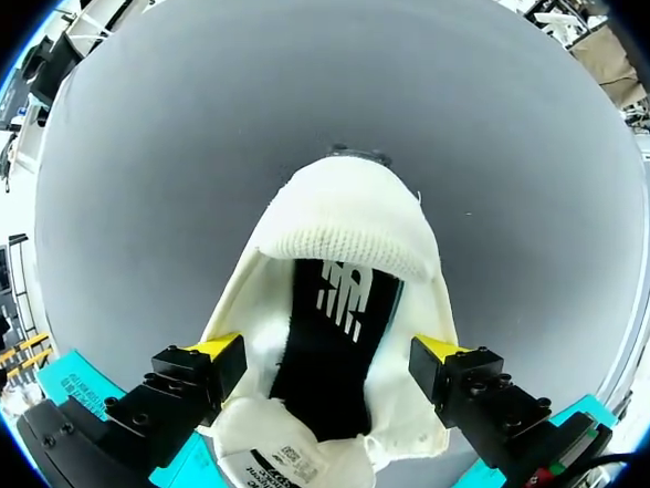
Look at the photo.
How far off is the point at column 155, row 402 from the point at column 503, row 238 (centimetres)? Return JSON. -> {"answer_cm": 23.3}
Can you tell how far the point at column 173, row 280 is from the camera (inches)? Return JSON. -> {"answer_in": 7.0}
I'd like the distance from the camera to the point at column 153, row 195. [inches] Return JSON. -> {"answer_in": 6.7}
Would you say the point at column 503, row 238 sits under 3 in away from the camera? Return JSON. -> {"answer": false}
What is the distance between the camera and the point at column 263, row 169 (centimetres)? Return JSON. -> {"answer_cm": 16.3}
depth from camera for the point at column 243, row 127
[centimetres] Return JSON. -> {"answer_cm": 16.0}
